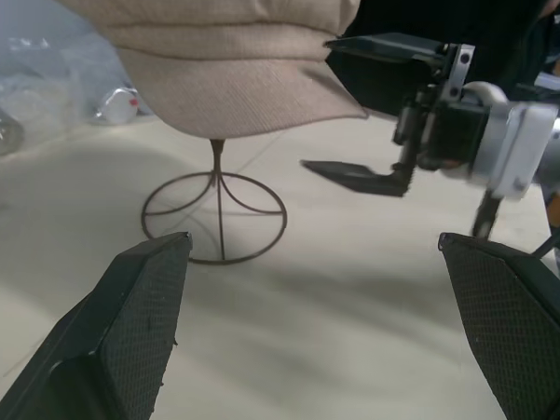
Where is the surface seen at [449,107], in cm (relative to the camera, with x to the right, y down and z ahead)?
(10.1, -6.1, 21.7)

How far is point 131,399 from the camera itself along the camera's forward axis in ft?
0.21

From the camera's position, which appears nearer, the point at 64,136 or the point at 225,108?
the point at 225,108

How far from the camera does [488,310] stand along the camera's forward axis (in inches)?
3.13

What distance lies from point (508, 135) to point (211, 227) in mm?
275

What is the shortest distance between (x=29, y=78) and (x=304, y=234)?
461mm

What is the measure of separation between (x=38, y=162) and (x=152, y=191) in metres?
0.16

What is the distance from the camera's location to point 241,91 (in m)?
0.23

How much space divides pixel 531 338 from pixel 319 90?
8.30 inches

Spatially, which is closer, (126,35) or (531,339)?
(531,339)

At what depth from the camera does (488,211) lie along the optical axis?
0.790 ft

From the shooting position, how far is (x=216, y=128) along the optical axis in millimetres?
221

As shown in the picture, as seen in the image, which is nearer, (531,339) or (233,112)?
(531,339)

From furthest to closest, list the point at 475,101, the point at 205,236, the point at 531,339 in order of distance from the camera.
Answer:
the point at 205,236 → the point at 475,101 → the point at 531,339

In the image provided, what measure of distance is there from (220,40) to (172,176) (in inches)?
9.84

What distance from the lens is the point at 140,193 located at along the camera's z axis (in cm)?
42.0

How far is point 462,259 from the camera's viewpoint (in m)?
0.09

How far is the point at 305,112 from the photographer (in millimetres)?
234

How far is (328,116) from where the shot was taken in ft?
0.78

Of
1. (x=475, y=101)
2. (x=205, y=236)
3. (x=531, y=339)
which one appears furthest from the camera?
(x=205, y=236)

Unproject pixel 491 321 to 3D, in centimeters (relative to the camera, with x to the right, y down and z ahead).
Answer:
(4.6, 2.4, 7.8)

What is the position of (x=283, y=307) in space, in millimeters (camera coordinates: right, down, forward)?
(3, 84, 313)

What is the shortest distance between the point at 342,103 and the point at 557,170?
13.6 cm
